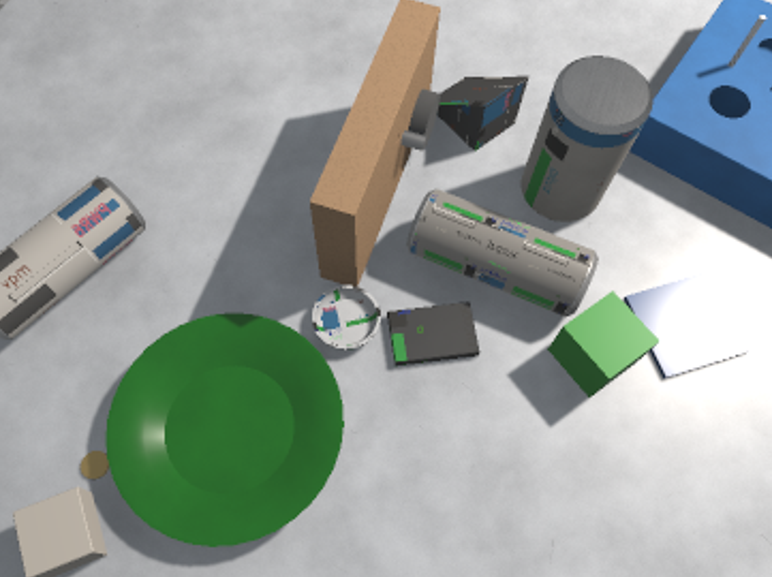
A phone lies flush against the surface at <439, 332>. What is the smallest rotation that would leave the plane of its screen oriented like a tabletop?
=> 0 degrees.
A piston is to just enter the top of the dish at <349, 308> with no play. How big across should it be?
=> 4.6 cm.
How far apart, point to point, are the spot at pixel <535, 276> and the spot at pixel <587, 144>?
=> 9.6 cm.
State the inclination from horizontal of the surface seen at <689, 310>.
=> 0 degrees.
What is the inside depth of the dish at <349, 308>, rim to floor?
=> 0.9 cm.
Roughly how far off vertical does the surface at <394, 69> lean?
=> 90 degrees.
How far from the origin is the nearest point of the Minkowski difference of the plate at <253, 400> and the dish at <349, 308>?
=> 1.2 cm.
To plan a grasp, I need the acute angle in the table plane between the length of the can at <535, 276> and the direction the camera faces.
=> 68 degrees.
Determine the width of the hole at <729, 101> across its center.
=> 3.3 cm.
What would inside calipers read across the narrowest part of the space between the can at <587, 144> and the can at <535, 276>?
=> 3.1 cm.
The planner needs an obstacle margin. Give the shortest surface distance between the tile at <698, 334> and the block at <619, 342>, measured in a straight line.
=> 1.4 cm.
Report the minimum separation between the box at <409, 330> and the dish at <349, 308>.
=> 0.6 cm.
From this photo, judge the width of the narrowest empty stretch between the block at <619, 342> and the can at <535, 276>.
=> 0.6 cm.
